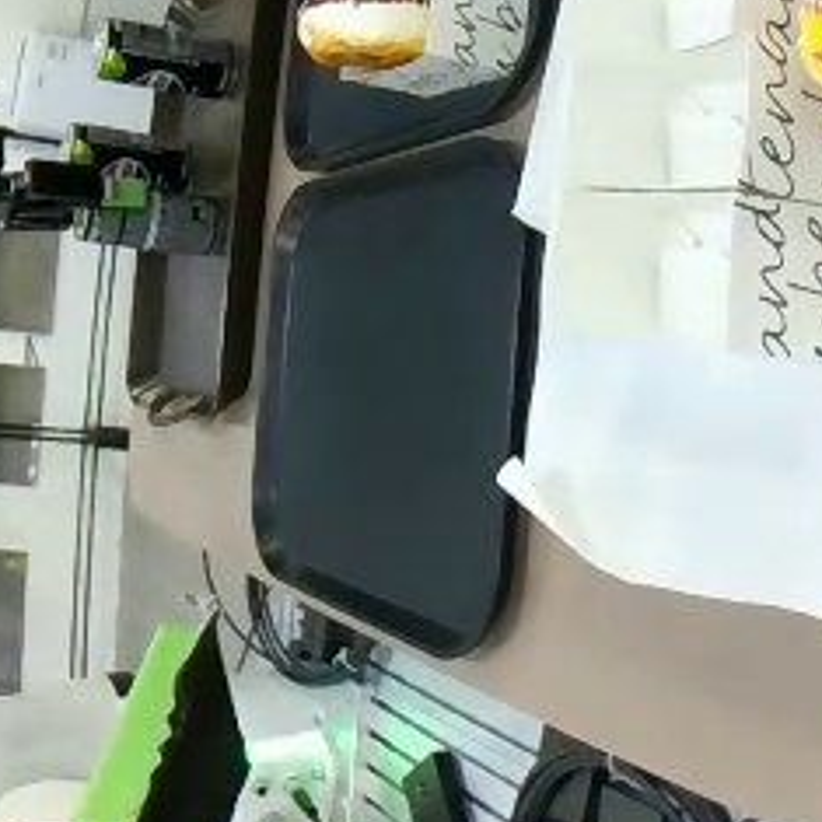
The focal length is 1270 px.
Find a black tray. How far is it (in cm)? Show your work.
Pixel: (390, 414)
Opposite edges: (378, 627), (408, 159)
Apparent size = sqrt((408 - 378)^2 + (627 - 159)^2) = 469 px
Actual size ≈ 27.1 cm
Distance = focal length * actual size / apparent size = 1270 * 27.1 / 469 = 73.4 cm
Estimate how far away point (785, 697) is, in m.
0.438
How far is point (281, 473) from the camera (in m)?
0.844
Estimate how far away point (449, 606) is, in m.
0.639
